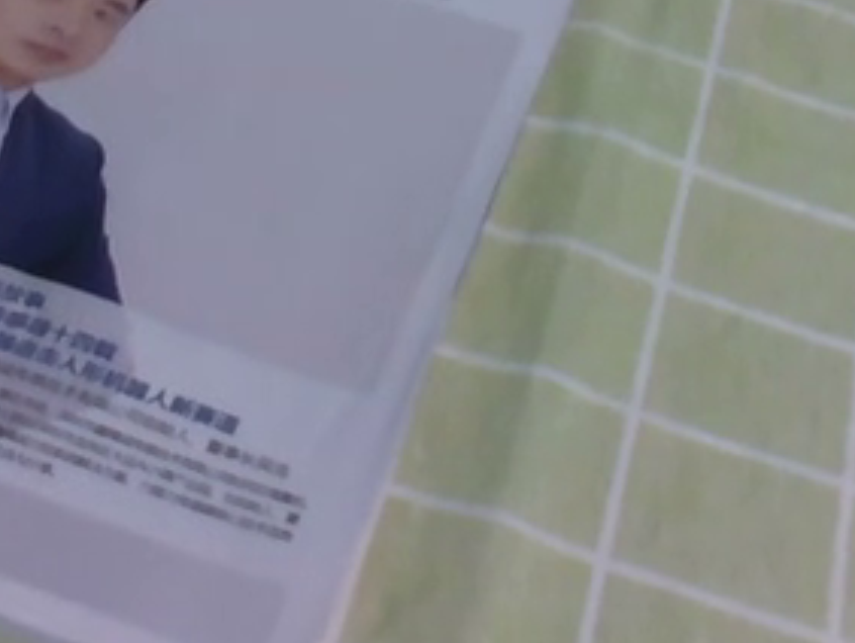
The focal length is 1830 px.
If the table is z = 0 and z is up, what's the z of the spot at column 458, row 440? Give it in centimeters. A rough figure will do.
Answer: 0
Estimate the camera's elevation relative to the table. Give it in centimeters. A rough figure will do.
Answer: 31
